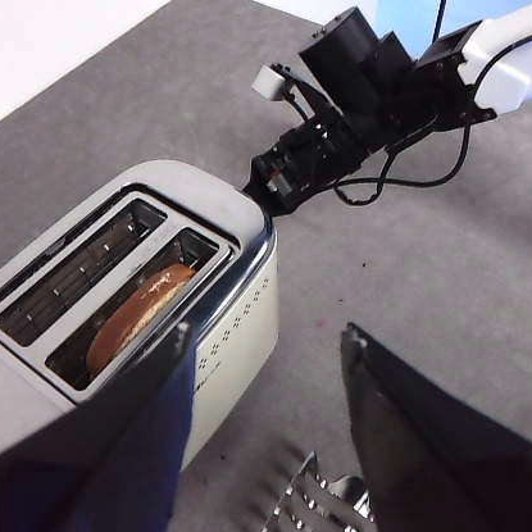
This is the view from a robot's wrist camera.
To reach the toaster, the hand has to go left.
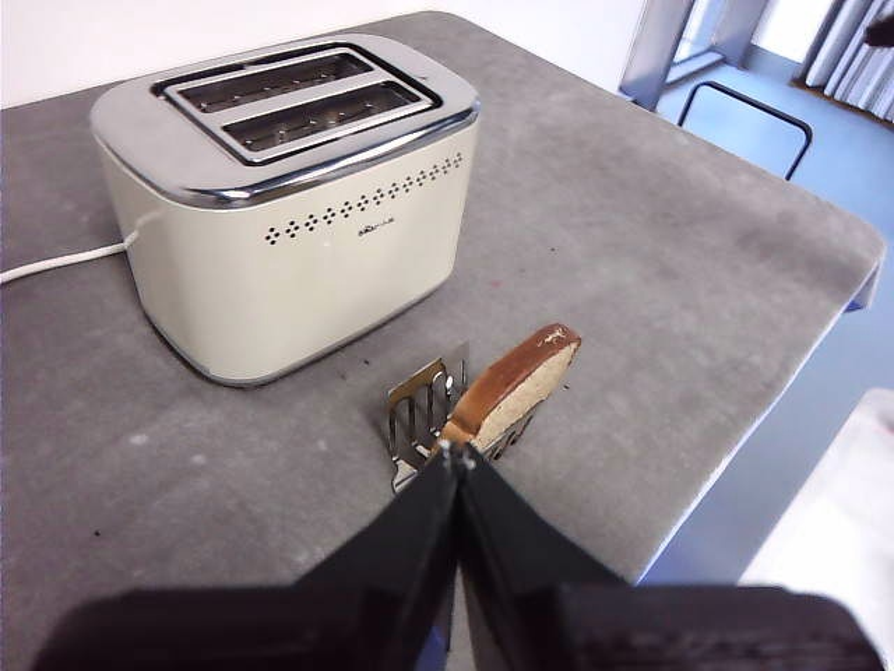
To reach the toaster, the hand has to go left.
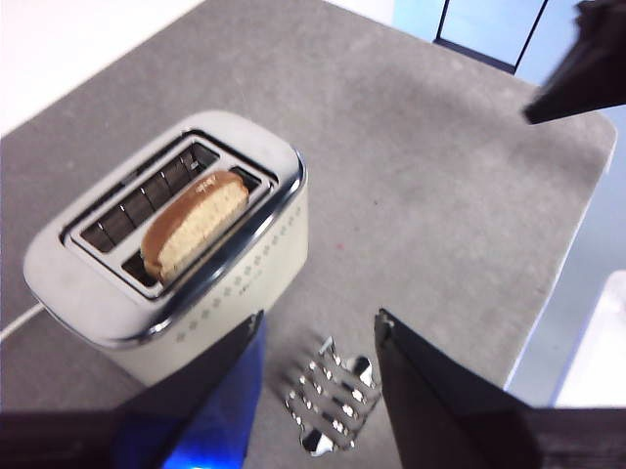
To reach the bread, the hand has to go left.
